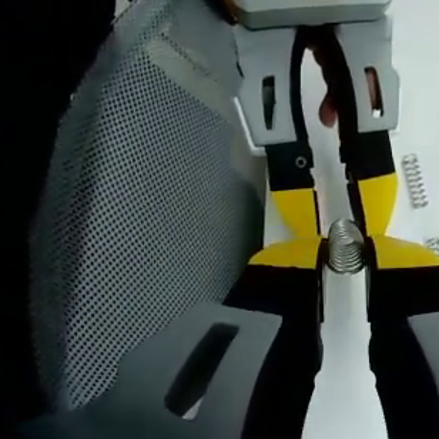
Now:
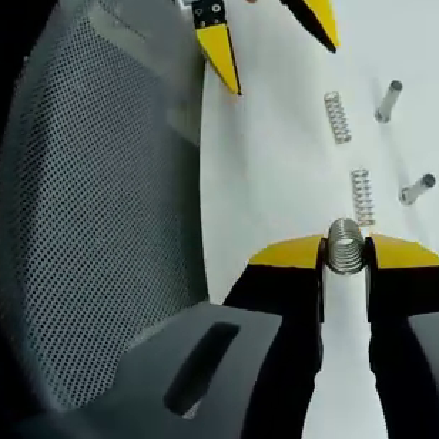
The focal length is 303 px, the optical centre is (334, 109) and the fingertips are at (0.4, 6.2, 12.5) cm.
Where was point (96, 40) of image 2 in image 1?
[154, 78]
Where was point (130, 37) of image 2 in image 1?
[192, 71]
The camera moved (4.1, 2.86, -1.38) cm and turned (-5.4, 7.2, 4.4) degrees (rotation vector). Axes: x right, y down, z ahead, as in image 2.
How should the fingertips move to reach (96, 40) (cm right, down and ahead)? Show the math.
Match in image 1: (154, 78)
Lens distortion: too large to triangulate
Estimated depth ~ 19.4 cm
Right of the camera ~ -20.3 cm
Down from the camera ~ -5.8 cm
From the fingertips = (right, down, depth) - fingertips = (-20.3, -5.8, 19.4) - (0.4, 6.2, 12.5) = (-20.7, -12.0, 6.9) cm
Between the fingers? no
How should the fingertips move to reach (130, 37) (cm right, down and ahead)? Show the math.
Match in image 1: (192, 71)
Lens distortion: too large to triangulate
Estimated depth ~ 23.5 cm
Right of the camera ~ -19.4 cm
Down from the camera ~ -6.8 cm
From the fingertips = (right, down, depth) - fingertips = (-19.4, -6.8, 23.5) - (0.4, 6.2, 12.5) = (-19.8, -13.0, 11.0) cm
Between the fingers? no
